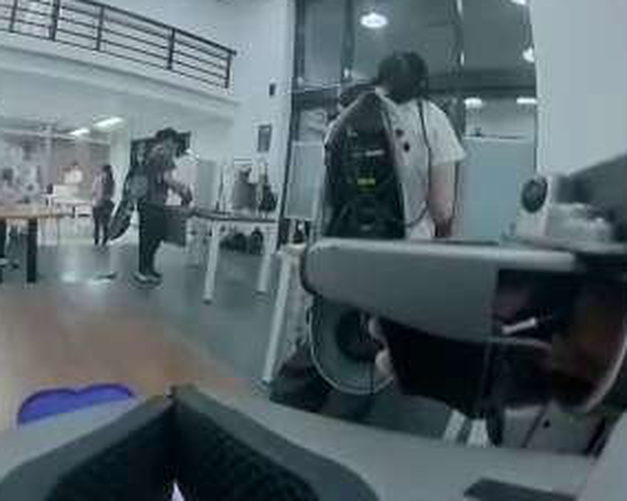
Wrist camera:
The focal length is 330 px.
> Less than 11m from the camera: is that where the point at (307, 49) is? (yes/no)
Yes
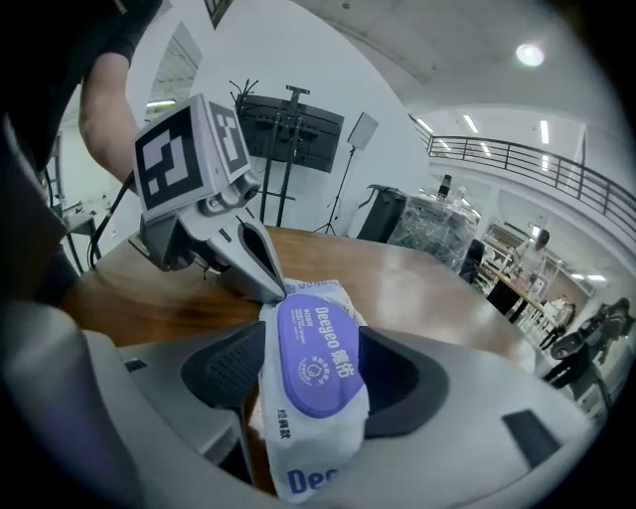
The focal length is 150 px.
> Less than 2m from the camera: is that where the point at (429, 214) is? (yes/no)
Yes
